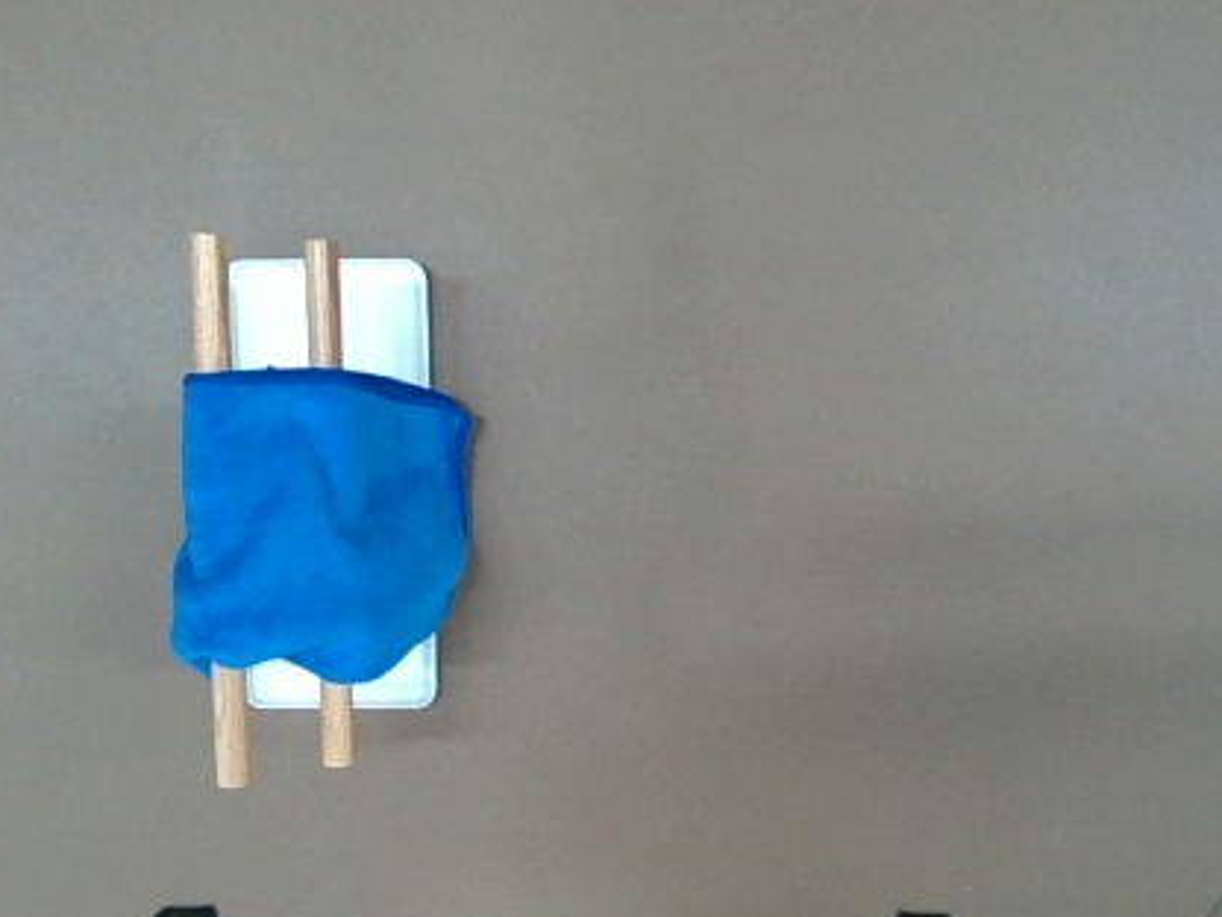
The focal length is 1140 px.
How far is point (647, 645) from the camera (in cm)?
63.3
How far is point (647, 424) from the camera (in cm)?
61.8
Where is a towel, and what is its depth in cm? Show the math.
Pixel: (321, 554)
Opposite edges: (315, 670), (331, 368)
Size in pixels = √((331 - 315)² + (670 - 368)²) = 302 px
Actual size ≈ 13.4 cm
Depth = focal length · actual size / size in pixels = 1140 · 13.4 / 302 = 50.6 cm
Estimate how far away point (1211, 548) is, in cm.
62.9
